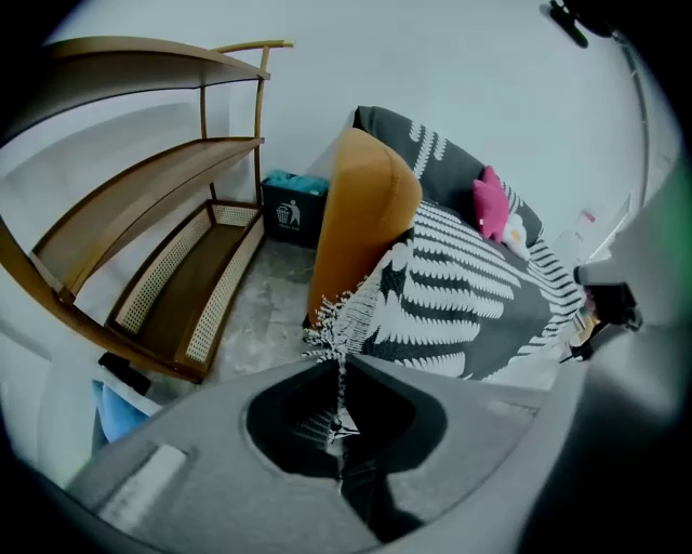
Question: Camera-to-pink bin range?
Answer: I can't find the pink bin in this picture.

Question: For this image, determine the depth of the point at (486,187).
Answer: The camera is 52.0 cm from the point at (486,187).

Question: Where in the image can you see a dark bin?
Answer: (291,206)

